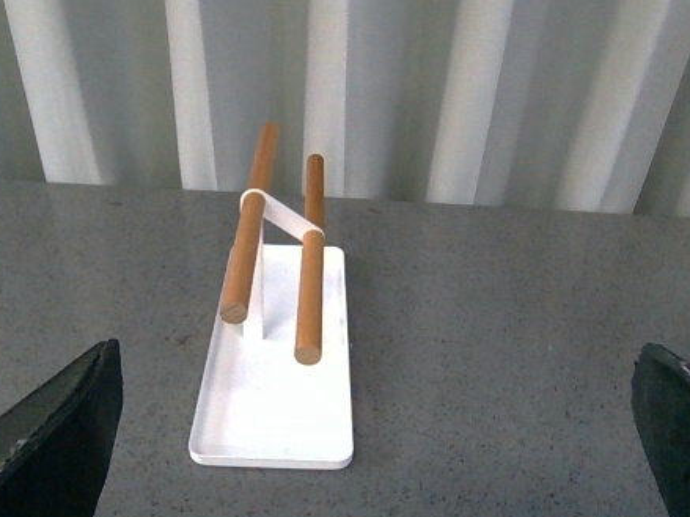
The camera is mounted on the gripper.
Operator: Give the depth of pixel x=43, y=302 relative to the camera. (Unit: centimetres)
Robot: Around 52.6 centimetres.
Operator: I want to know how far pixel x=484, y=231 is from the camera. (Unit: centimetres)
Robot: It's about 67.4 centimetres away.
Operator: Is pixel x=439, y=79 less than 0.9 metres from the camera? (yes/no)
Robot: Yes
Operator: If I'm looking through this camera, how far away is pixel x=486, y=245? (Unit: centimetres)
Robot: It's 65.0 centimetres away.
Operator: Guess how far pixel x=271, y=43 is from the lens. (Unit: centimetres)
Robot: Somewhere near 64.9 centimetres.
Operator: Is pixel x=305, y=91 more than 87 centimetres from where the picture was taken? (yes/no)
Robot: No
